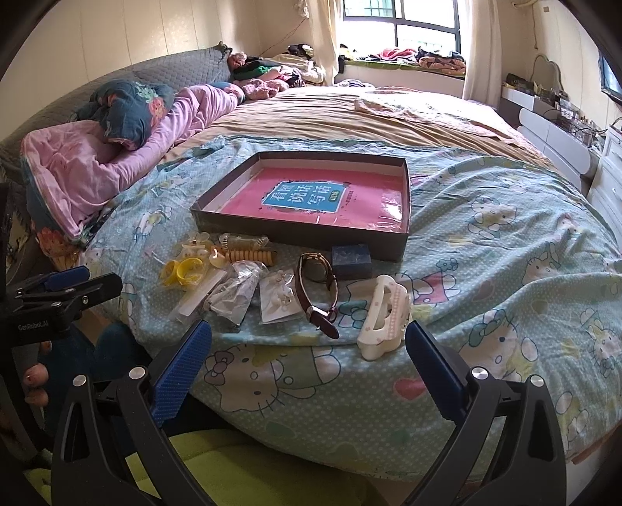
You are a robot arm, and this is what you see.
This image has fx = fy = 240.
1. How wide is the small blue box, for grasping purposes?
Somewhere near 41 mm.
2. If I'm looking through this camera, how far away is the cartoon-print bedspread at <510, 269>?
Its depth is about 214 mm.
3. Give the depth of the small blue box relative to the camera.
The small blue box sits about 246 mm away.
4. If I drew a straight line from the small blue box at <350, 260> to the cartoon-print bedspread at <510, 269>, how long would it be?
Somewhere around 206 mm.
